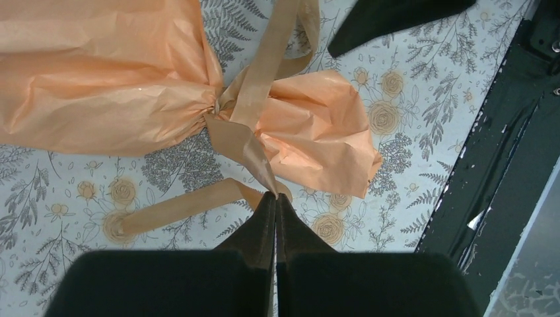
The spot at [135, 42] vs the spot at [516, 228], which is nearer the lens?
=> That would be the spot at [135, 42].
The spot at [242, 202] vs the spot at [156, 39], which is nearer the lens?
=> That would be the spot at [156, 39].
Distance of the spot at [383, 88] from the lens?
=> The camera is 13.1 inches from the spot at [383, 88].
